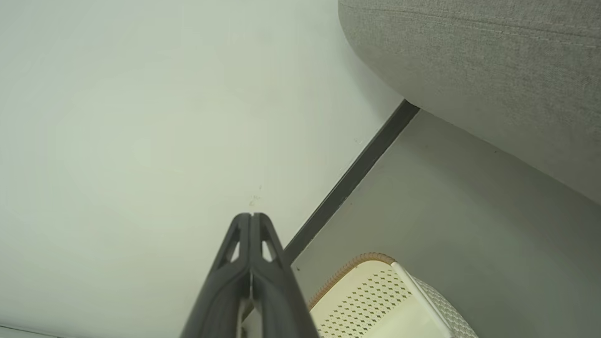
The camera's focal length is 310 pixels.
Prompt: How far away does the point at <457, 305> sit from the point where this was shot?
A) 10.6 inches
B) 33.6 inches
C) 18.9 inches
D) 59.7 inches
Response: C)

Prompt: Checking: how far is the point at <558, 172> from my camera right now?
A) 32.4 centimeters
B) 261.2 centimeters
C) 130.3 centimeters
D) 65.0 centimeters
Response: A)

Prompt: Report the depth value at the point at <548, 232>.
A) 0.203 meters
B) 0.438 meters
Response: B)

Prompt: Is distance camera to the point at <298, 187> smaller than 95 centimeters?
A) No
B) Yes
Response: B)

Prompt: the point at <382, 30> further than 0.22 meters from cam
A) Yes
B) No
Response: A)

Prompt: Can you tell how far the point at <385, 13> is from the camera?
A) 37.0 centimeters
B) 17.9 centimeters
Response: A)

